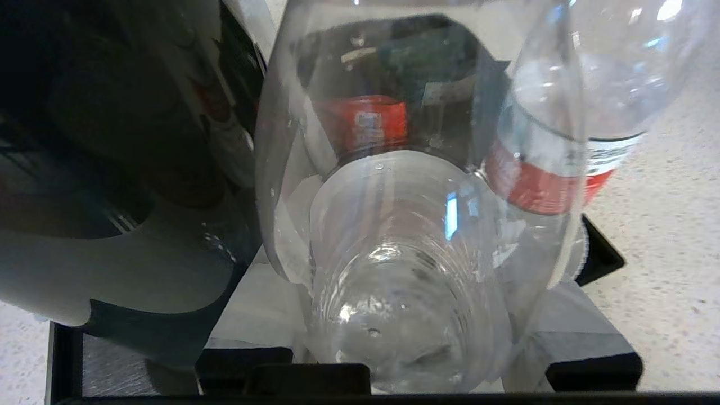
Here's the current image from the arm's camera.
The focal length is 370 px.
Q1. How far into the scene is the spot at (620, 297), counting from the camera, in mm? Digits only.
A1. 258

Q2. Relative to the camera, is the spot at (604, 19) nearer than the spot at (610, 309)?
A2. yes

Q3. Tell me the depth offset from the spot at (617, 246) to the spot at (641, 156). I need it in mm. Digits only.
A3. 44

